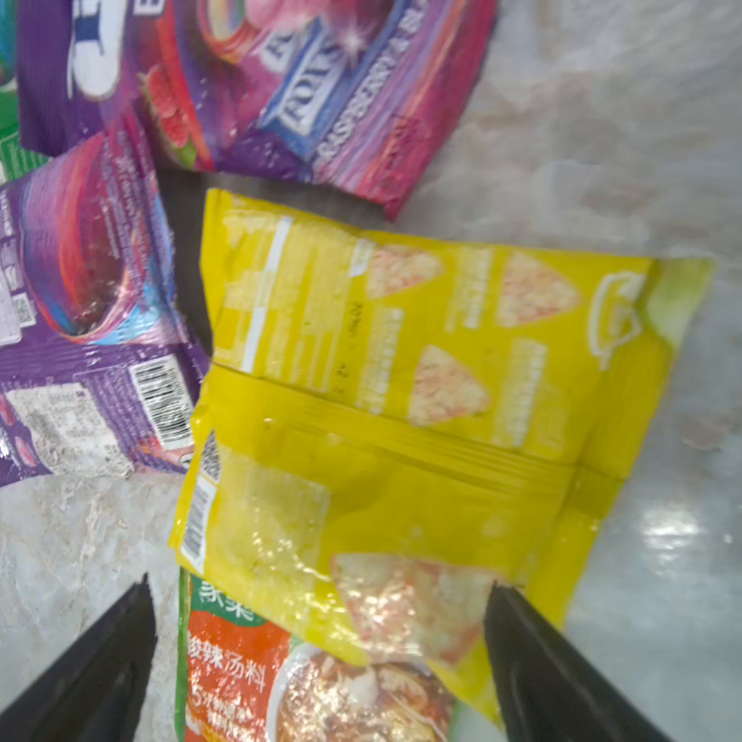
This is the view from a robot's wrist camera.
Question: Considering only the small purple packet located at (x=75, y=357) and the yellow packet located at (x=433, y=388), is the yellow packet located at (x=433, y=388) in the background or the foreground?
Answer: the foreground

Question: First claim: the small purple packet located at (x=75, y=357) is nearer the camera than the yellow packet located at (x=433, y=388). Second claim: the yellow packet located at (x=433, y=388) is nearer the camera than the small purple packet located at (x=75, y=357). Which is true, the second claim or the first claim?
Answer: the second claim

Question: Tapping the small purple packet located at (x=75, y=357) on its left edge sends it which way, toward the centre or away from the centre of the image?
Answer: toward the centre

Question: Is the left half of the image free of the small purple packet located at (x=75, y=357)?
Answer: no

